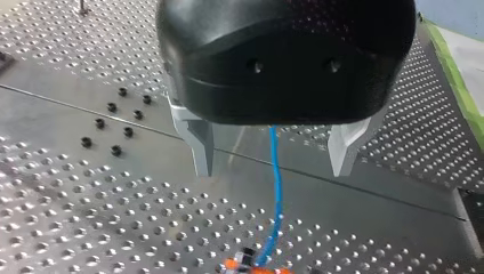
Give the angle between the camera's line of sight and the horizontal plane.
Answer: 41 deg
